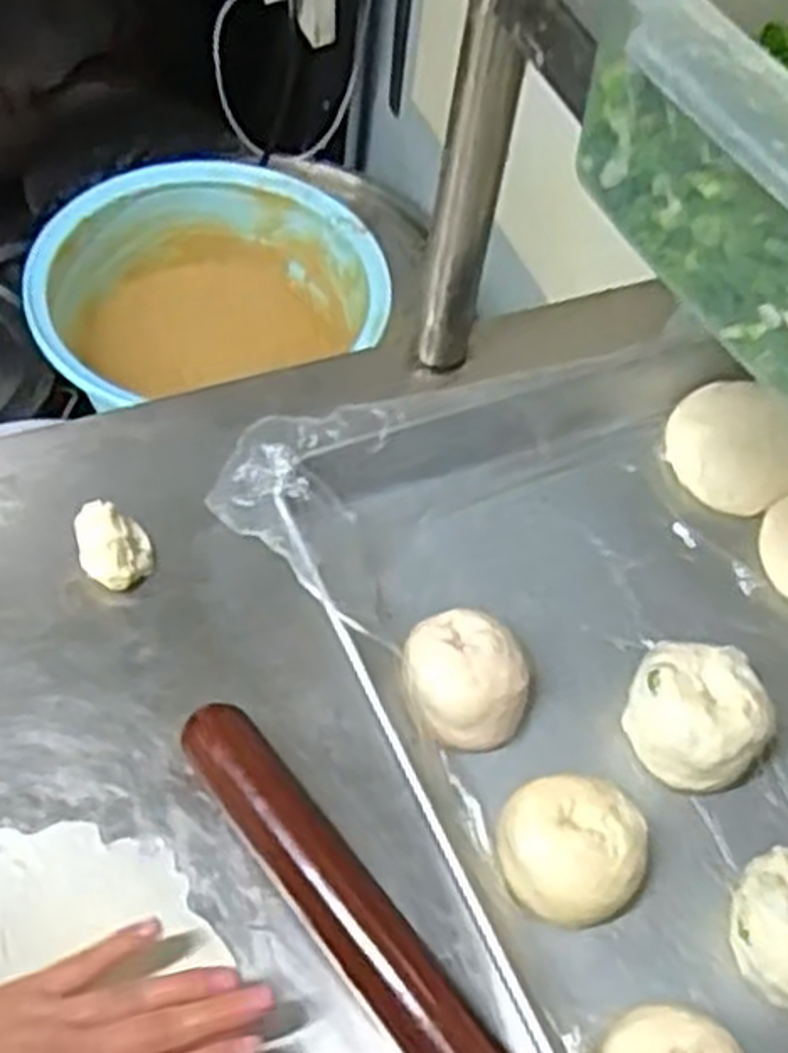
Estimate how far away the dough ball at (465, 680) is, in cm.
63.1
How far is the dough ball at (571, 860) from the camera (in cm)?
58.7
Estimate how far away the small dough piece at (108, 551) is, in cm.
67.3
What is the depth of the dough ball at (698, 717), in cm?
62.8
